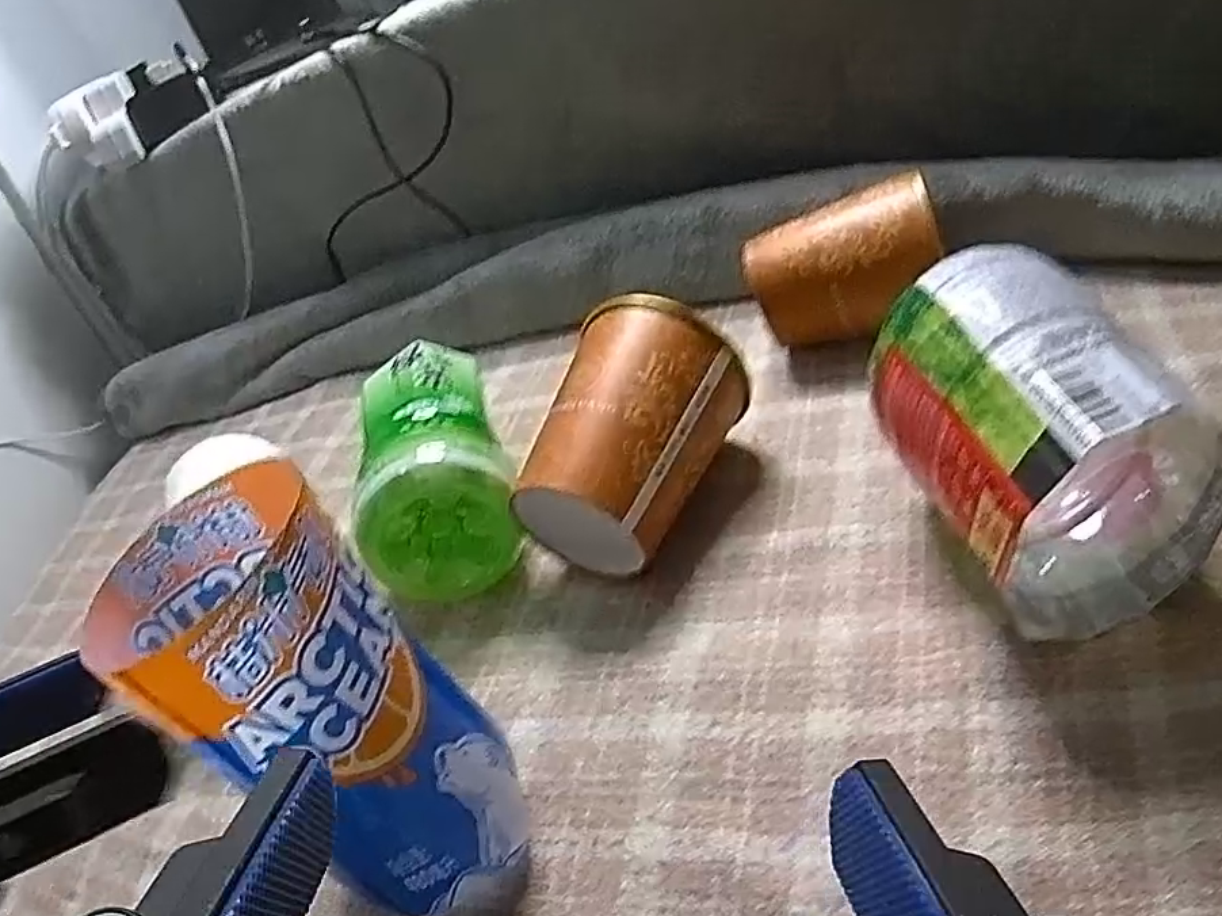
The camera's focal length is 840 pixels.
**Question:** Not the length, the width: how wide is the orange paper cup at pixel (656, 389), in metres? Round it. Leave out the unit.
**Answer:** 0.06

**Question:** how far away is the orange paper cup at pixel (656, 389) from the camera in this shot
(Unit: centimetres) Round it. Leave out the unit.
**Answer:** 28

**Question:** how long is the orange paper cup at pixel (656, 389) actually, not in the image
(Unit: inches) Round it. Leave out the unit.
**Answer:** 4

